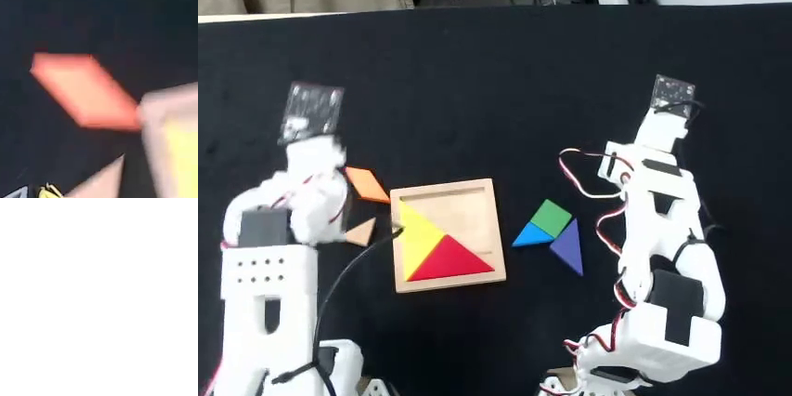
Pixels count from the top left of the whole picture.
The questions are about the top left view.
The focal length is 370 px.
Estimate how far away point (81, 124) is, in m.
0.21
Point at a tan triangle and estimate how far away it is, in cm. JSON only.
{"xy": [98, 190], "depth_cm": 20.4}
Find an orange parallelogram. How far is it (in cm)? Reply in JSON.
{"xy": [84, 90], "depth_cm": 21.3}
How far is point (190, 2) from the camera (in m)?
0.21
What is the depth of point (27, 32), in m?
0.22
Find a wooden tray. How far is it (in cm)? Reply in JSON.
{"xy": [152, 124], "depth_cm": 20.6}
